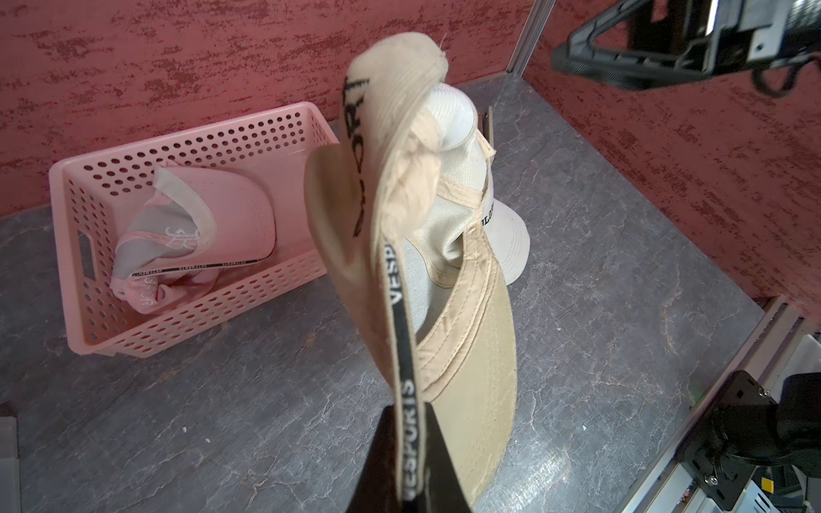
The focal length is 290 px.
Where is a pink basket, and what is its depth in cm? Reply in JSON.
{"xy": [186, 133], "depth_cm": 40.8}
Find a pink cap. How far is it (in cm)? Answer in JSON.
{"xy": [200, 222], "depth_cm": 41.4}
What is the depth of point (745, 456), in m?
0.37
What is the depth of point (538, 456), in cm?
36.7
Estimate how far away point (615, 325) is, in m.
0.47
